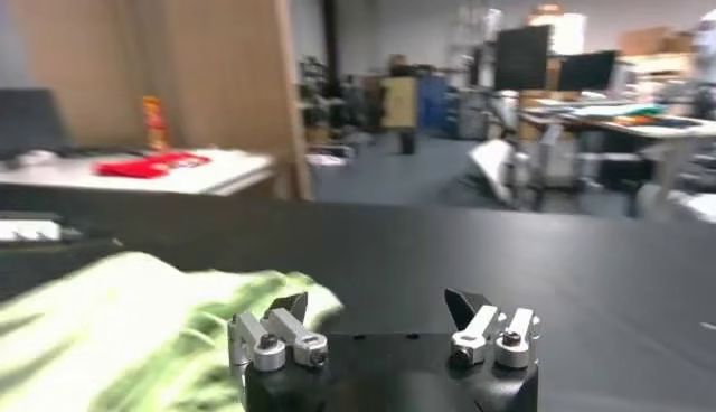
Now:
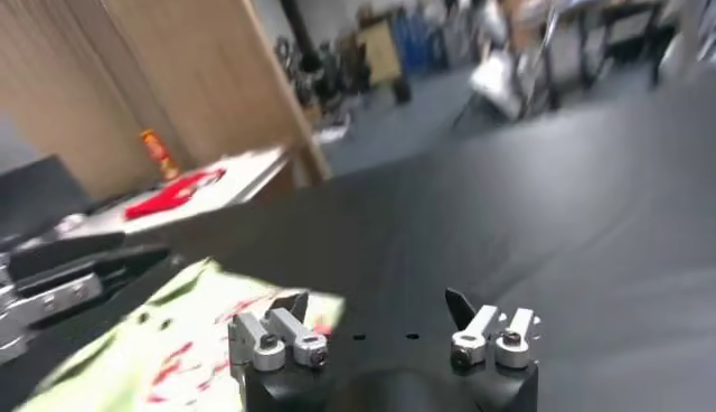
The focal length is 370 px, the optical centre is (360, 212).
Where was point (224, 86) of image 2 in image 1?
[237, 79]
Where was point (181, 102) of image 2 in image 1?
[192, 81]
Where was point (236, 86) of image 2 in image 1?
[249, 83]
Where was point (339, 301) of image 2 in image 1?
hidden
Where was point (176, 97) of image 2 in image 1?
[188, 75]
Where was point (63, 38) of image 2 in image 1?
out of view
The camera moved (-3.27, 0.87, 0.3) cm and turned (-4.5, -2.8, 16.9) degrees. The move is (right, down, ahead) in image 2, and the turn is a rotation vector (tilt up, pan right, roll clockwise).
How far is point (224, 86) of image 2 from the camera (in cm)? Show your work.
Same point in image 1: (237, 79)
Lens distortion: small
Corrected for the turn = (237, 79) rotated by (4.5, 2.8, -16.9) degrees = (216, 88)
Disparity in x = 216 - 224 = -8 px, too small to triangulate
Depth ≈ 149.3 cm
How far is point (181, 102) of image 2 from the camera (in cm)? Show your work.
Same point in image 1: (192, 81)
Lens distortion: small
Corrected for the turn = (192, 81) rotated by (4.5, 2.8, -16.9) degrees = (174, 104)
Disparity in x = 174 - 181 = -7 px, too small to triangulate
Depth ≈ 151.3 cm
